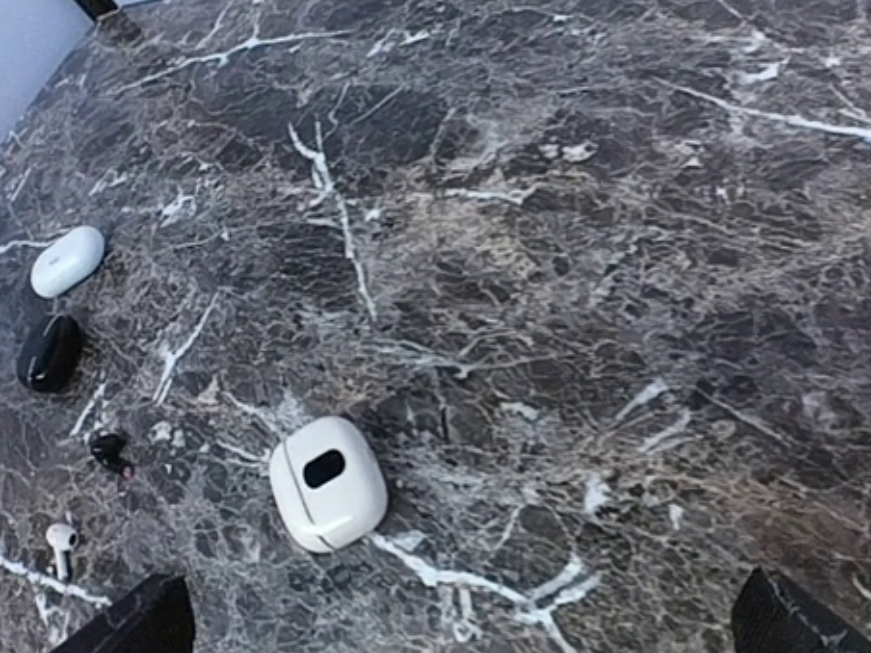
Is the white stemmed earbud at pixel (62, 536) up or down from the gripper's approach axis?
Down.

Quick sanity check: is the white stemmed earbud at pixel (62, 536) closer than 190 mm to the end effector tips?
Nope.

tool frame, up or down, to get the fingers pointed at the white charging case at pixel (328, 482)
Down.

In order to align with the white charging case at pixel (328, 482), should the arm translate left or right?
Left.

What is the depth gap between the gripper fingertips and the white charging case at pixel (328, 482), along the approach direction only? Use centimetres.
~12.7 cm.

